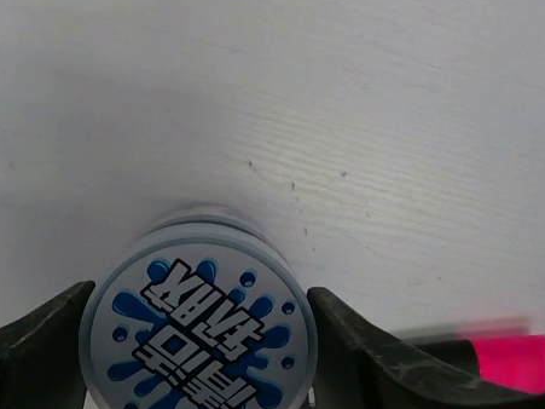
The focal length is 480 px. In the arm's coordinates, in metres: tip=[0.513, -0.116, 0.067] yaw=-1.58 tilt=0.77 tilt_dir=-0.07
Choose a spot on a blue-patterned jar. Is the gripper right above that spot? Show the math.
Blue-patterned jar: pixel (198, 358)
Spot straight below the gripper: (202, 296)
Gap right in the picture ≈ -0.001 m
Gap up in the picture ≈ -0.010 m
Picture right, in the arm's axes = (cos(yaw), sin(yaw)) = (cos(-1.58), sin(-1.58)) = (-0.009, -1.000)
Picture up, in the arm's axes = (-sin(yaw), cos(yaw)) = (1.000, -0.009)
Move = gap right × picture right + gap up × picture up = -0.001 × (-0.009, -1.000) + (-0.010) × (1.000, -0.009) = (-0.010, 0.001) m
New position = tip + move = (0.513, -0.116) + (-0.010, 0.001) = (0.503, -0.115) m
Length of the move = √((-0.010)² + 0.001²) = 0.010 m
Lined up (within 0.02 m)? 0.010 < 0.02, so yes
